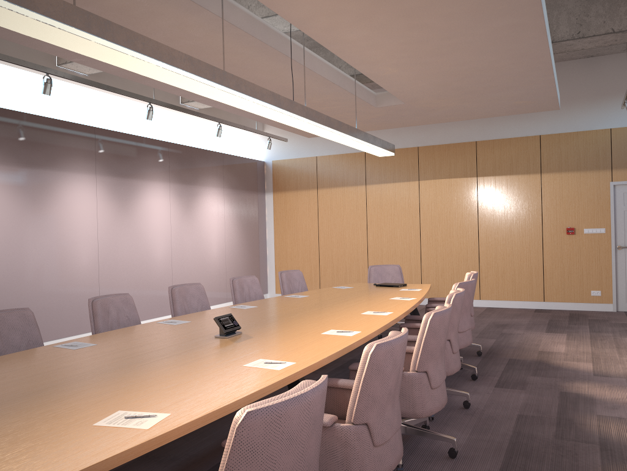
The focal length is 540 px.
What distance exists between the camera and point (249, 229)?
11.4 metres

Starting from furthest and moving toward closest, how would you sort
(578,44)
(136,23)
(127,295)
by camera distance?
1. (578,44)
2. (127,295)
3. (136,23)

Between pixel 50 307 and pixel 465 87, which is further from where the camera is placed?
pixel 50 307

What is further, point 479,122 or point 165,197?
point 479,122

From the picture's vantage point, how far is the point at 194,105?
9.67 meters

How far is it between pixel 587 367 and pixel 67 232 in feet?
21.4

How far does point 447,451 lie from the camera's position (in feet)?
11.6

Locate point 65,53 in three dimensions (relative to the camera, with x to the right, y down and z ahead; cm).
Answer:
(-222, -162, 485)

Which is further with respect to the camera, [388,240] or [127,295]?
[388,240]

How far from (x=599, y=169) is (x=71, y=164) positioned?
27.1 feet

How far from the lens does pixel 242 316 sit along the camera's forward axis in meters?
4.58

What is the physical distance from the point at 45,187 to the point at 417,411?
230 inches

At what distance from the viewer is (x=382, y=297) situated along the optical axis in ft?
18.6

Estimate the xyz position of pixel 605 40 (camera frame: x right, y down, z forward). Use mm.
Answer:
(3656, -2444, 6805)

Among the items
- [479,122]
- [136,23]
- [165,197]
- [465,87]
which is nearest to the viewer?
[136,23]

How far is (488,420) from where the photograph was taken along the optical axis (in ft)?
13.4

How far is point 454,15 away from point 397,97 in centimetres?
253

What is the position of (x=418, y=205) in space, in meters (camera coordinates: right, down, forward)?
(2.02, -0.57, 10.46)

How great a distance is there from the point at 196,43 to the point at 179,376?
3.09 metres

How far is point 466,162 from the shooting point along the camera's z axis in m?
10.0

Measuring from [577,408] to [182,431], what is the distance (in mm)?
3500

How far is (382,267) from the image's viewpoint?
7.79 metres

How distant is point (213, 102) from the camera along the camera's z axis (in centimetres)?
675
